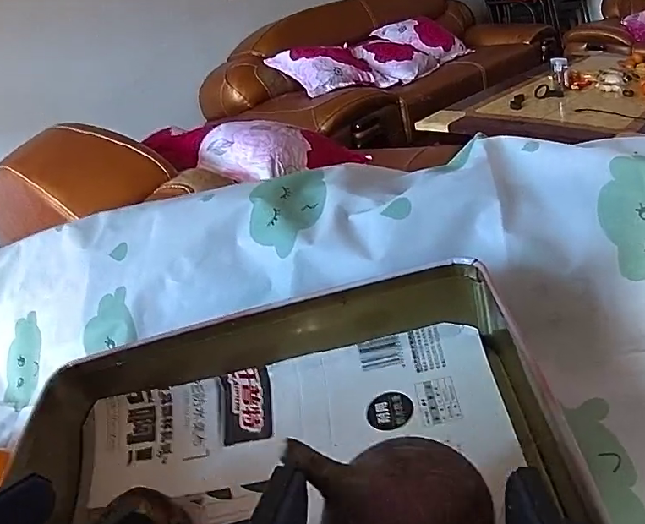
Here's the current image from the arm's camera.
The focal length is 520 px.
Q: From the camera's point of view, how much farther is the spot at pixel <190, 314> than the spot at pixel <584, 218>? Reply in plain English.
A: Subtracting the depth of the spot at pixel <584, 218> from that of the spot at pixel <190, 314> gives 2 inches.
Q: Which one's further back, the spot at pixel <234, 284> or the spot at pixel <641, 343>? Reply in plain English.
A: Out of the spot at pixel <234, 284> and the spot at pixel <641, 343>, the one further from the camera is the spot at pixel <234, 284>.
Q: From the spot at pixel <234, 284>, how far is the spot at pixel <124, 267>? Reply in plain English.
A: The direct distance between the spot at pixel <234, 284> and the spot at pixel <124, 267> works out to 3 inches.
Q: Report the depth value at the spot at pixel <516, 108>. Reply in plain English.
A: The camera sees the spot at pixel <516, 108> at a depth of 60 inches.
